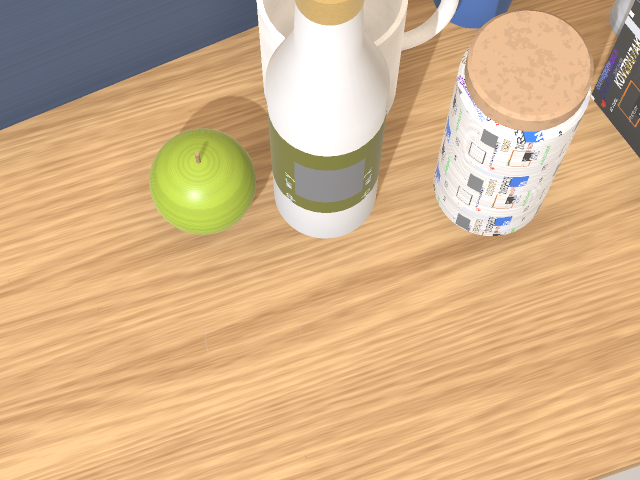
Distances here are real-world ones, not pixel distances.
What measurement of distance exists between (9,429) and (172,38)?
0.244m

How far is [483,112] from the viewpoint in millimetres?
576

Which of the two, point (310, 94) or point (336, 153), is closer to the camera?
point (310, 94)

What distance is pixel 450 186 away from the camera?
0.667 meters

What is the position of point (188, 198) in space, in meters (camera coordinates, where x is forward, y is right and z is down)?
(0.658, -0.071, -0.022)

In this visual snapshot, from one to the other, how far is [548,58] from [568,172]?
0.518 ft

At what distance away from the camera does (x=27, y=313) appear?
2.251 feet

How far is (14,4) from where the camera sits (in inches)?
24.52

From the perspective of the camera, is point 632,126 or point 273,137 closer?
point 273,137

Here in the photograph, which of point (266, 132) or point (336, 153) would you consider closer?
point (336, 153)

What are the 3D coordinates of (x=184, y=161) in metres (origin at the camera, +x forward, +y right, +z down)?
(0.660, -0.074, -0.043)

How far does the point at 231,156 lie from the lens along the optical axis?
665 mm

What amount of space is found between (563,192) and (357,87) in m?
0.206

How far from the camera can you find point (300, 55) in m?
0.542

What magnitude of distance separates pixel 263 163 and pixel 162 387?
14.6 cm

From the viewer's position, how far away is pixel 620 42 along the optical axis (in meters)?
0.669

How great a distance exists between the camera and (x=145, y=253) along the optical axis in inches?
27.52
